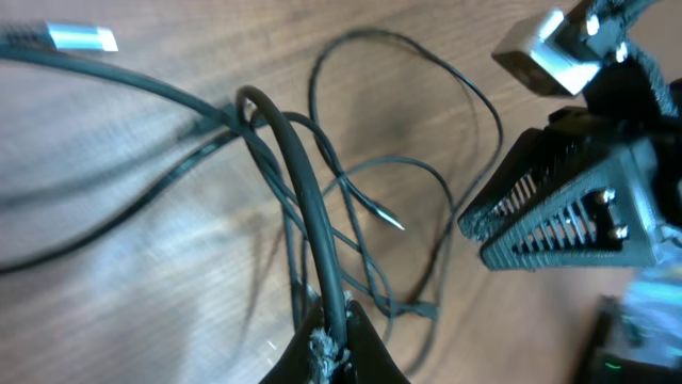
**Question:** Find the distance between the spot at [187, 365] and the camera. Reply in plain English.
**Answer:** 18.2 centimetres.

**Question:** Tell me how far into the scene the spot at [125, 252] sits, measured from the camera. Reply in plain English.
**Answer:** Approximately 17.3 centimetres.

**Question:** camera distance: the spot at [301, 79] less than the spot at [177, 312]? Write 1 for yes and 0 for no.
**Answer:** 0

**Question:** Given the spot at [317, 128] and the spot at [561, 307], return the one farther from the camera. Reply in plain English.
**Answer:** The spot at [561, 307].

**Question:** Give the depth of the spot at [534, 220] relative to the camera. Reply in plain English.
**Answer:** 17.5 centimetres from the camera.

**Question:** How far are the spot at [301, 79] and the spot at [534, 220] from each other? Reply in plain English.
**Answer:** My estimate is 18.1 centimetres.

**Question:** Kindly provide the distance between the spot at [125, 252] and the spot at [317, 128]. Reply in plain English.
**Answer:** Best guess: 14.7 centimetres.

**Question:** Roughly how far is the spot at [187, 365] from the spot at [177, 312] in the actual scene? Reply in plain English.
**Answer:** Estimated: 2.8 centimetres.

